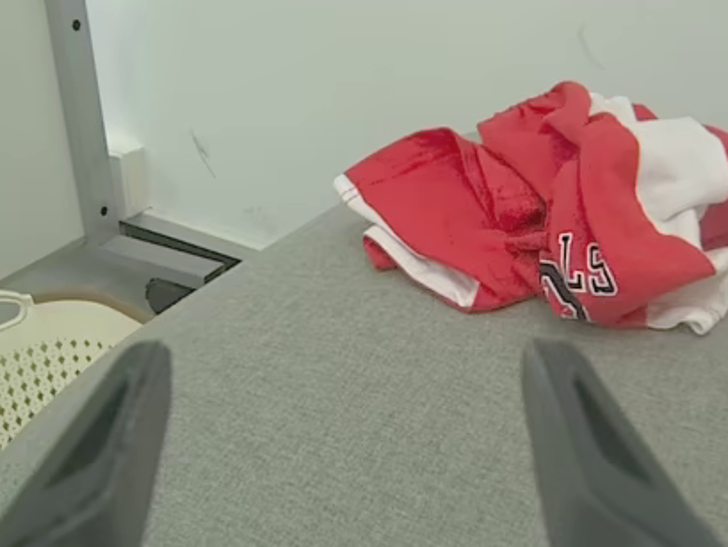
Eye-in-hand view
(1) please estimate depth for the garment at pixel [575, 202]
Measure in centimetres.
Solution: 35.5 centimetres
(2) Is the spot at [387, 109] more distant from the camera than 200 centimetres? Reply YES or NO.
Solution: NO
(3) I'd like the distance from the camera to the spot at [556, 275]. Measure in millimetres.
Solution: 346 millimetres
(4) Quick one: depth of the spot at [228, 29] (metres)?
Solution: 0.978 metres
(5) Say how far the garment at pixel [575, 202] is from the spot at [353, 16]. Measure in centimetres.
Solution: 59.1 centimetres
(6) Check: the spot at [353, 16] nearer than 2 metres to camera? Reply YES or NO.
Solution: YES
